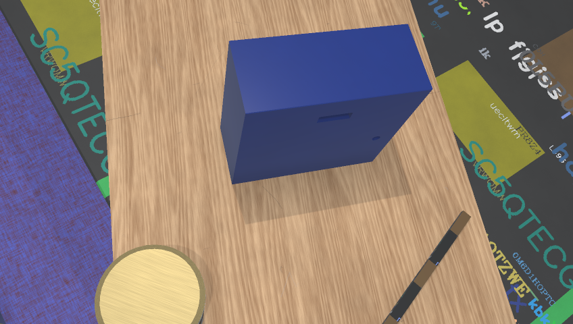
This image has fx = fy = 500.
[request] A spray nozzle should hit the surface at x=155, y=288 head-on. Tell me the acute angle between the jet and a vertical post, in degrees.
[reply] 0
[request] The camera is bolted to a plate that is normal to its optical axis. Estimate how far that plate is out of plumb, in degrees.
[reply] 65
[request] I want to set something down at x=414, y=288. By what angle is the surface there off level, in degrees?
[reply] 1
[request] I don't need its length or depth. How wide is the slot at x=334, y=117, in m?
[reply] 0.010
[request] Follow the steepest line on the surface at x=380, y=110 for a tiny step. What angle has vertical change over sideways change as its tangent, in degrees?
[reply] 90
